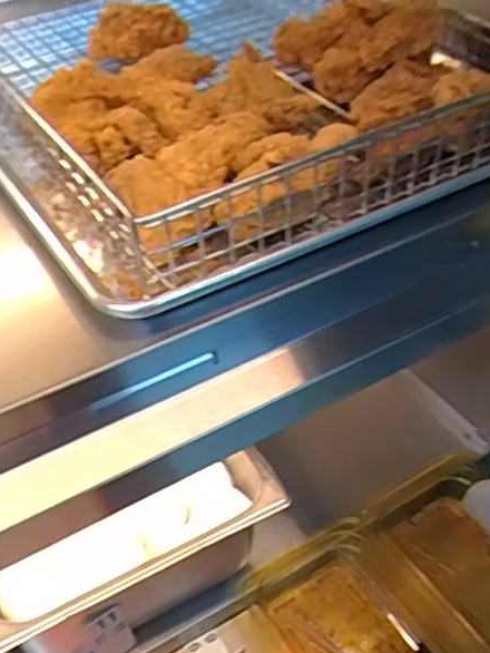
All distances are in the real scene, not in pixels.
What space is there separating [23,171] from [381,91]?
0.33 metres

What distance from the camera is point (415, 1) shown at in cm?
64.6

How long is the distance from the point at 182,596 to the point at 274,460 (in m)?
0.36

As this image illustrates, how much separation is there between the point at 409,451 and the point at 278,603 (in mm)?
316

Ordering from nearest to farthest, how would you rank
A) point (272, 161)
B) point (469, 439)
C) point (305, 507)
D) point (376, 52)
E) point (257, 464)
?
1. point (272, 161)
2. point (376, 52)
3. point (257, 464)
4. point (469, 439)
5. point (305, 507)

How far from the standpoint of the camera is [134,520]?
28.45 inches

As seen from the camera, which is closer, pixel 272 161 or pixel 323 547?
pixel 272 161

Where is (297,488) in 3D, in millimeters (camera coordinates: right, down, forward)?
(87, 268, 1109)

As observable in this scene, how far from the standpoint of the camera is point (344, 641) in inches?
29.15

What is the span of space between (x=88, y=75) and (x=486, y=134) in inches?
13.16

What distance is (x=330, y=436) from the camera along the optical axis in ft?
3.30

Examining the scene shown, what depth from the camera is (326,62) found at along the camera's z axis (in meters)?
0.66

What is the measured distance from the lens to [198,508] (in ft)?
2.46

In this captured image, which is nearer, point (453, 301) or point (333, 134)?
point (333, 134)

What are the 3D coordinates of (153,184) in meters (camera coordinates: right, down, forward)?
(-0.066, -0.100, 0.503)

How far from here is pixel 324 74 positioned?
668 mm

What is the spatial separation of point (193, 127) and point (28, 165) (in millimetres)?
167

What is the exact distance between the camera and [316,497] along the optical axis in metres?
1.11

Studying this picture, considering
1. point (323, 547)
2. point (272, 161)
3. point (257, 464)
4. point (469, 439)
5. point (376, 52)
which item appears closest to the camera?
point (272, 161)

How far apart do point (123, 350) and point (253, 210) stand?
0.14 metres

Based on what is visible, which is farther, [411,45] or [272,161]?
[411,45]

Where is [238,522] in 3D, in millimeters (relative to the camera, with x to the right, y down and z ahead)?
(-6, 194, 664)

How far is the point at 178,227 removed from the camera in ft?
1.67
